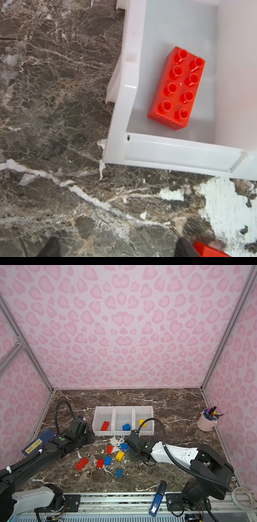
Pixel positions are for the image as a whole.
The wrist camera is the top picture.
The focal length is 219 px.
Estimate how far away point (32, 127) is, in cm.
18.6
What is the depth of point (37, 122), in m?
0.187
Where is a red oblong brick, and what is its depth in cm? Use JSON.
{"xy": [177, 88], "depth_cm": 19.5}
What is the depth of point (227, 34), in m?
0.215
